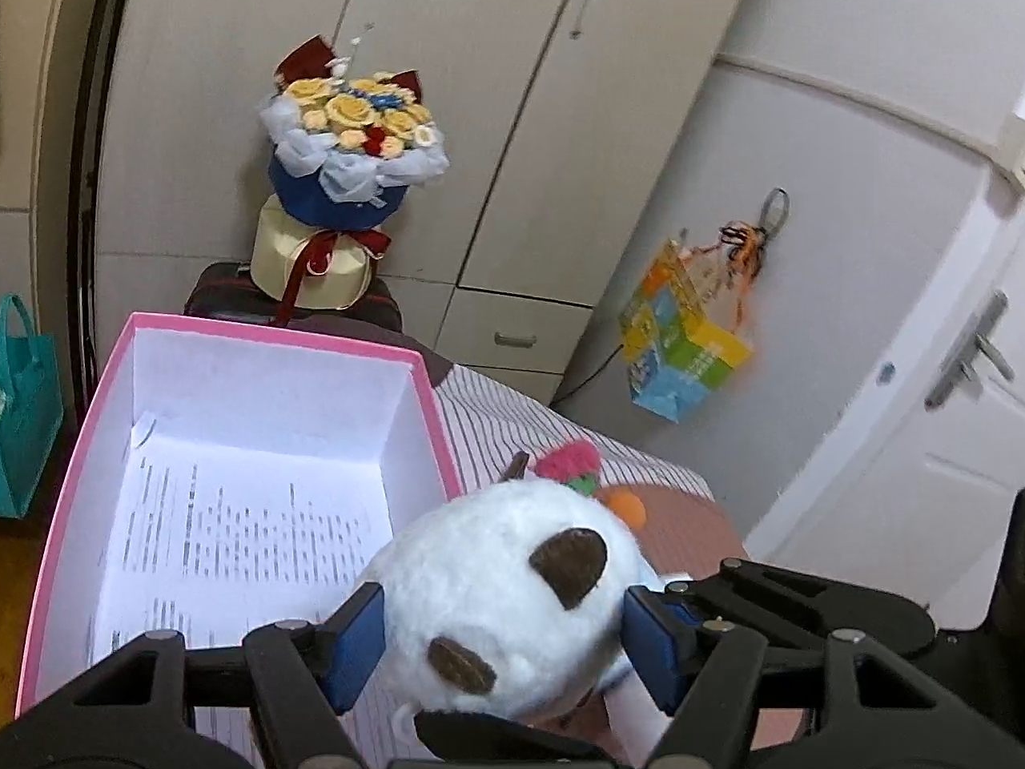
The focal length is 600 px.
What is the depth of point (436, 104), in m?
0.891
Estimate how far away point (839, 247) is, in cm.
75.9
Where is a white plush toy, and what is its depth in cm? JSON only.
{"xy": [504, 587], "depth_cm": 13.3}
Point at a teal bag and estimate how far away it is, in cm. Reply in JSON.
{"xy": [11, 468], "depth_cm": 71.4}
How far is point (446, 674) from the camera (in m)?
0.128
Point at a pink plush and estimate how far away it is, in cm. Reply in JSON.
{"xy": [572, 460], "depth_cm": 49.3}
